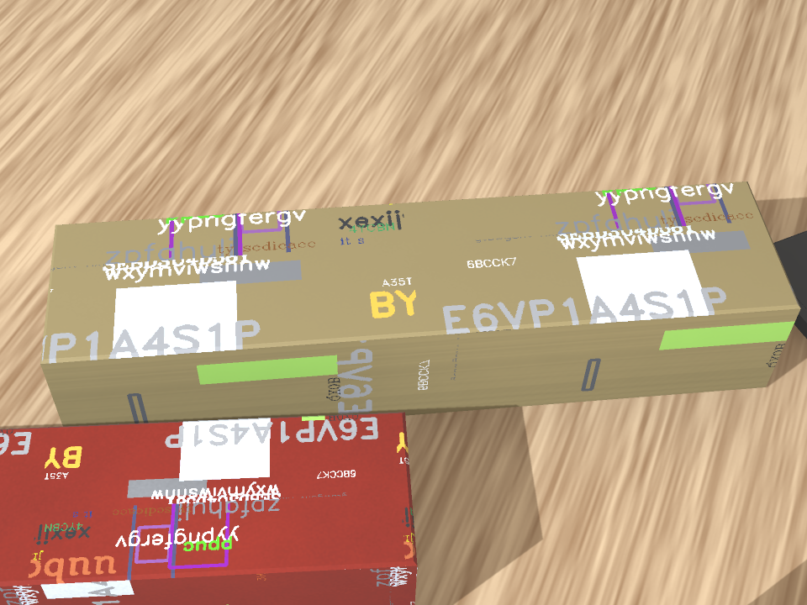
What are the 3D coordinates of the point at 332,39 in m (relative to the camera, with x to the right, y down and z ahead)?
(-0.026, -0.098, 0.436)

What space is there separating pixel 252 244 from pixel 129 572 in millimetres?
99

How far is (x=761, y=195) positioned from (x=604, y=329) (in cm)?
11.2

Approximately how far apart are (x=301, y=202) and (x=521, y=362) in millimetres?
105

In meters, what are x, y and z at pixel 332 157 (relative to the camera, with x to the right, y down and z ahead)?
(-0.024, -0.049, 0.396)

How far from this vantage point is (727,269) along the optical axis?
318 mm

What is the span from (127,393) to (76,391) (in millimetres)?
13

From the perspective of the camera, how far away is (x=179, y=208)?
37.9cm

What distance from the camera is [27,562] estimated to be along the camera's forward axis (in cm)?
25.8

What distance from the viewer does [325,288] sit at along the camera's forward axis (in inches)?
12.21

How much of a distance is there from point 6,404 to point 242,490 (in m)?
0.095

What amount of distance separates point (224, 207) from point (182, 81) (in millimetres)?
66

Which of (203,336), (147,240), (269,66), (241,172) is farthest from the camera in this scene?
(269,66)

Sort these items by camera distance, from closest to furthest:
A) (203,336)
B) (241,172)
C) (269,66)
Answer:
(203,336) < (241,172) < (269,66)

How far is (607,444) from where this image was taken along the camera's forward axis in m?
0.325

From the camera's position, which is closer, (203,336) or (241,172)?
(203,336)

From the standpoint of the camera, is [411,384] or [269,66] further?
[269,66]

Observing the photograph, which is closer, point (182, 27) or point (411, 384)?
point (411, 384)

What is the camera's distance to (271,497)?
270 mm

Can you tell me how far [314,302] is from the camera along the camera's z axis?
307 mm

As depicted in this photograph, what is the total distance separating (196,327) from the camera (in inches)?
11.85

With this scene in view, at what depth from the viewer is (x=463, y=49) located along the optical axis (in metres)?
0.434

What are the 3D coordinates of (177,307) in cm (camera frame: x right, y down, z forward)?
(-5.9, 0.1, 30.5)
